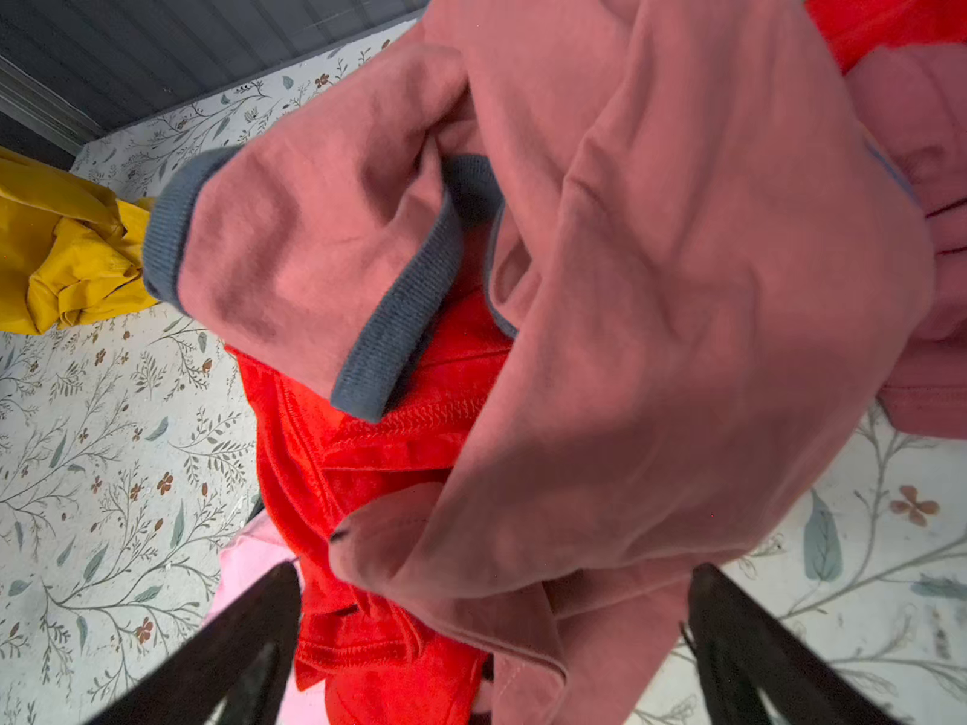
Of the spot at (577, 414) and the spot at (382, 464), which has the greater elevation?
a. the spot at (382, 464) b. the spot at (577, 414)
b
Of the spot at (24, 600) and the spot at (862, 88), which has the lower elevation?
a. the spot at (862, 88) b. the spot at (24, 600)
b
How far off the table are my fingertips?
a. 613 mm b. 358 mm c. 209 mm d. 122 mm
d
